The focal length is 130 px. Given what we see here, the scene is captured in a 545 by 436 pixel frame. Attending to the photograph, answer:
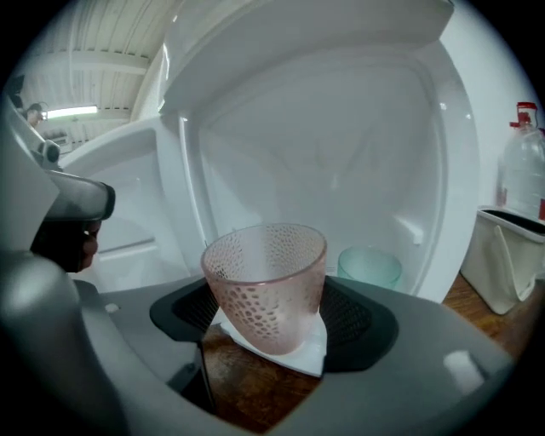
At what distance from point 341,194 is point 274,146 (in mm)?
159

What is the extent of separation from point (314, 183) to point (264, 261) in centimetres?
19.1

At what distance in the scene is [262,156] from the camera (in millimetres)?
239

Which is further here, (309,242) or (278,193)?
(278,193)

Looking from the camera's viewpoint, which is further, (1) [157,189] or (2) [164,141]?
(1) [157,189]

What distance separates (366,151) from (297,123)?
5.23 inches

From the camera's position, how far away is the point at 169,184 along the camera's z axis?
0.457 ft

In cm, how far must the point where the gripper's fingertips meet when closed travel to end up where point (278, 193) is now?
18.2

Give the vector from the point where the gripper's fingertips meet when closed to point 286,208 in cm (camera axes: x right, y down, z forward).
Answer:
(4.0, -6.3, 16.0)

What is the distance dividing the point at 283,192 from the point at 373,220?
18.5 centimetres

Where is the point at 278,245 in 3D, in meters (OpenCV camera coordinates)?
(0.007, 0.026, 0.101)

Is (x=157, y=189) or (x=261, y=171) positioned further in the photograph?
(x=261, y=171)

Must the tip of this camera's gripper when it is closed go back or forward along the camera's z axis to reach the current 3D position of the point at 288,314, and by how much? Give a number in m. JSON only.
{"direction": "back", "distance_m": 0.053}

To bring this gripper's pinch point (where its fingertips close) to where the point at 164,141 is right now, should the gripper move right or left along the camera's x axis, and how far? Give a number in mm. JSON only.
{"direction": "left", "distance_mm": 128}

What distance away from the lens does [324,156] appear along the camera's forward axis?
0.702 feet

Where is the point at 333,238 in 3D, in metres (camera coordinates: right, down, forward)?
(0.133, 0.055, 0.253)

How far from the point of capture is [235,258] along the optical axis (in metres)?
0.094

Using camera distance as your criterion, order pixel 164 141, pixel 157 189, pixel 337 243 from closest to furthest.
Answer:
1. pixel 164 141
2. pixel 157 189
3. pixel 337 243

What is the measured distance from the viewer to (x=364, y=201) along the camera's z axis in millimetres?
200

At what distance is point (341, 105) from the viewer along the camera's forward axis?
0.164 m

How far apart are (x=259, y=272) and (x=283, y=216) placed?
180 mm

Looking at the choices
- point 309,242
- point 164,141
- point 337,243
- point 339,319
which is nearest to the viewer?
point 339,319

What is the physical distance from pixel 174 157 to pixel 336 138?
0.829 feet

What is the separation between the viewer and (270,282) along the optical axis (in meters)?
0.046

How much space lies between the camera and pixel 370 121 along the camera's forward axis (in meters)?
0.152

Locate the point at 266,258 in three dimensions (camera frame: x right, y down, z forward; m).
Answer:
(-0.004, 0.037, 0.102)

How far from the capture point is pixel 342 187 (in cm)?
21.4
